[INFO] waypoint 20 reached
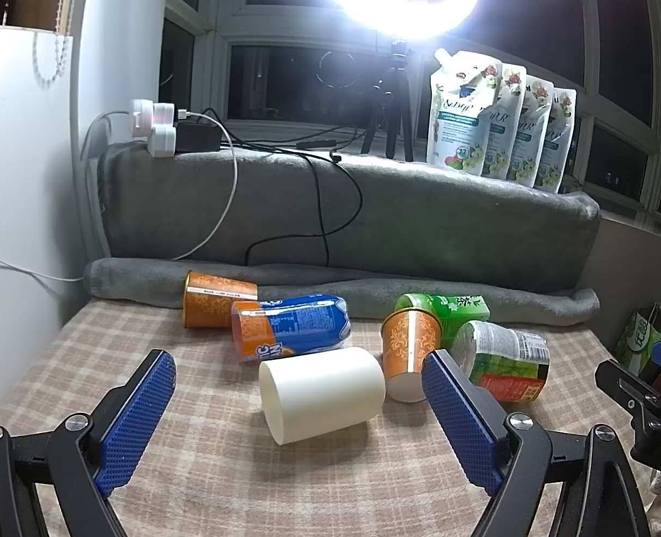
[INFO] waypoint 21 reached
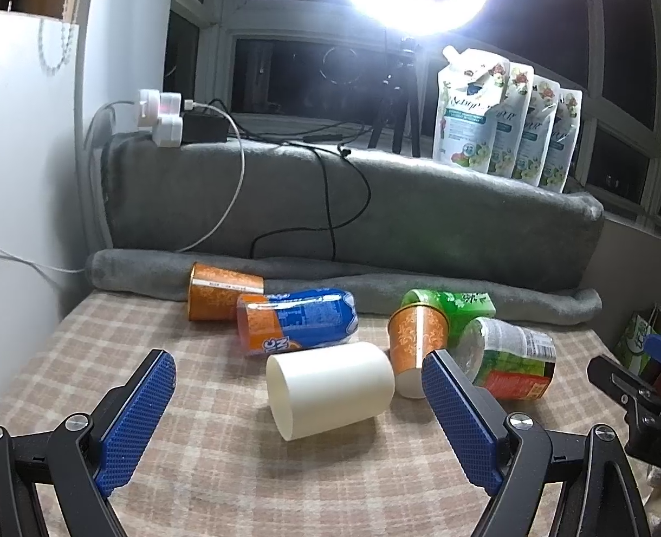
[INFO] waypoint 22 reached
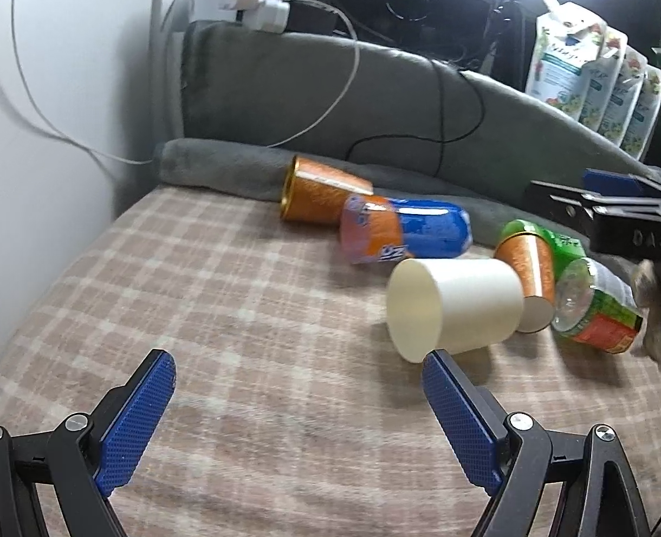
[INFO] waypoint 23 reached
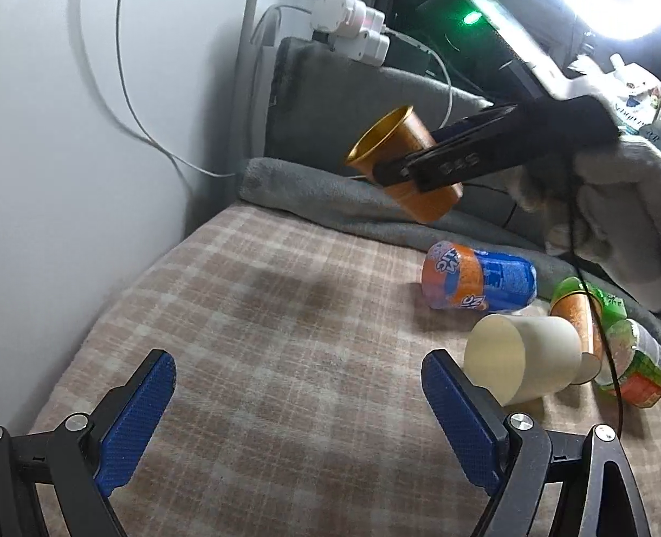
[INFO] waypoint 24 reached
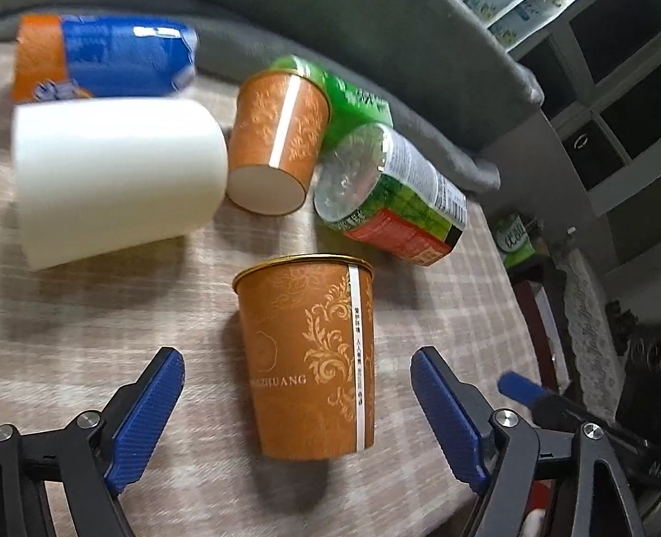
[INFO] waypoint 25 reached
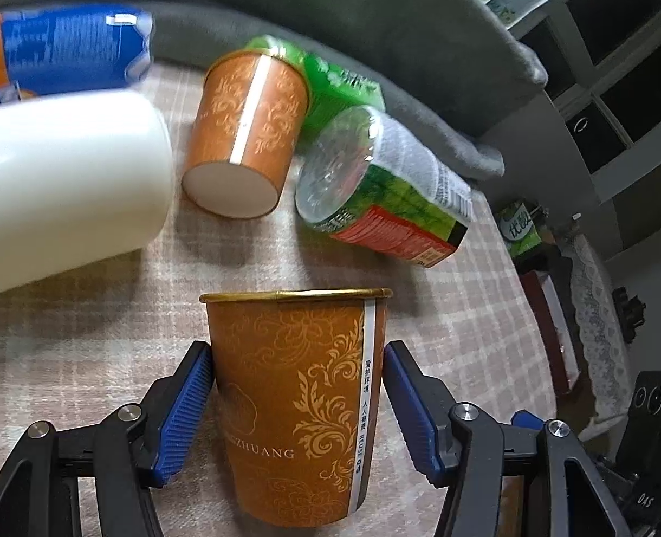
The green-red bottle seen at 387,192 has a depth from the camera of 16.9 centimeters.
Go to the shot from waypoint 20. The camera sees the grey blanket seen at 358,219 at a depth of 43.3 centimeters.
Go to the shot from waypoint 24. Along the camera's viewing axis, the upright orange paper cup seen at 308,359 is 12.7 centimeters out.
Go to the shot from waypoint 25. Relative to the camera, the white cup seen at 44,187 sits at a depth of 7.2 centimeters.
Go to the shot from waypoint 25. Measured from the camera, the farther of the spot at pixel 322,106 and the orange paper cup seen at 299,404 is the spot at pixel 322,106.
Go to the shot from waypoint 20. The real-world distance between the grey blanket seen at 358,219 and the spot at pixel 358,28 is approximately 87.8 centimeters.
